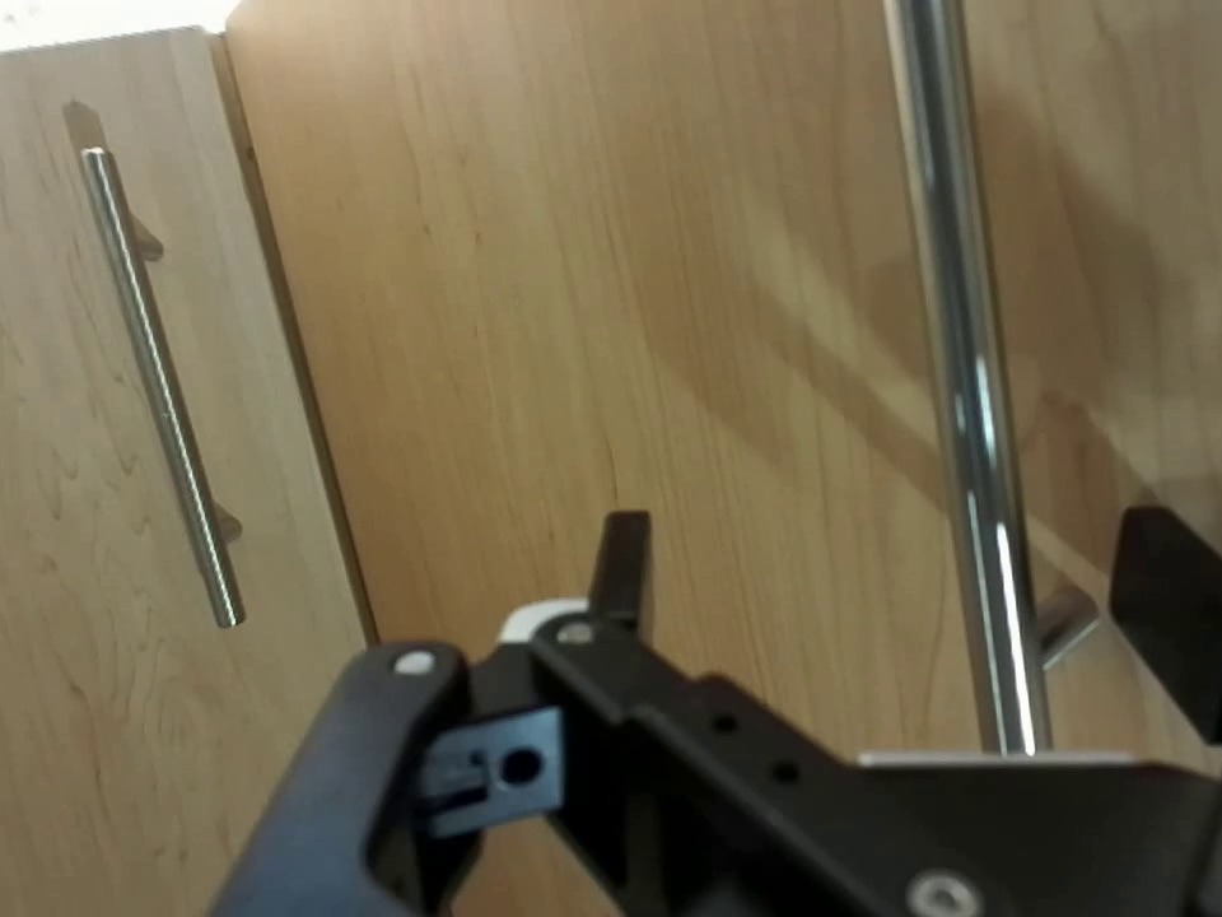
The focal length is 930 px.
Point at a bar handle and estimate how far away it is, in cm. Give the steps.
Position in the image: (166, 383)
Edges: (88, 108), (240, 623)
Size in pixels = √((240 - 88)² + (623 - 108)²) = 537 px
Real size ≈ 22.7 cm
Distance = focal length × real size / size in pixels = 930 × 22.7 / 537 = 39.3 cm
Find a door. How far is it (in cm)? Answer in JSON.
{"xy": [507, 320], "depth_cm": 43.3}
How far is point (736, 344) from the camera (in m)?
0.435
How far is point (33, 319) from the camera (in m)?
0.403
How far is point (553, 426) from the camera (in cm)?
44.3
